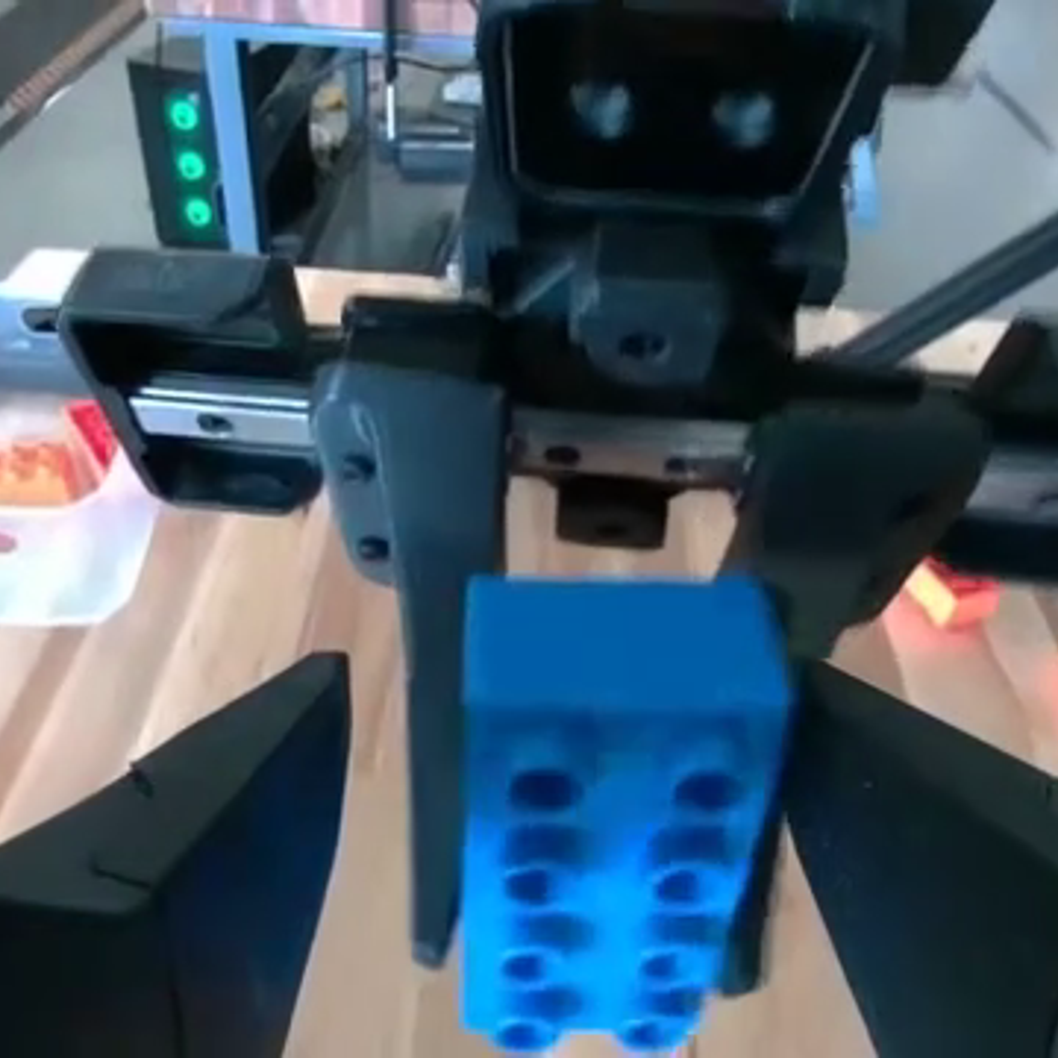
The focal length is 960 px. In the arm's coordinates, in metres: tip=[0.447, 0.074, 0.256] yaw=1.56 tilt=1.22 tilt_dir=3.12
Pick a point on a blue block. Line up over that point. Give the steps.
Blue block: at (630, 700)
Going straight down, the gripper lands at: (576, 703)
Gap right in the image ≈ 0.003 m
Gap up in the image ≈ -0.014 m
Image right, in the arm's axes = (cos(yaw), sin(yaw)) = (cos(1.56), sin(1.56)) = (0.011, 1.000)
Image up, in the arm's axes = (-sin(yaw), cos(yaw)) = (-1.000, 0.011)
Move = gap right * image right + gap up * image up = 0.003 * (0.011, 1.000) + (-0.014) * (-1.000, 0.011) = (0.014, 0.003) m
Goal = tip + move = (0.447, 0.074) + (0.014, 0.003) = (0.461, 0.077) m
Length of the move = sqrt(0.014^2 + 0.003^2) = 0.014 m
Lined up before moving (within 0.02 m)? 0.014 < 0.02, so yes
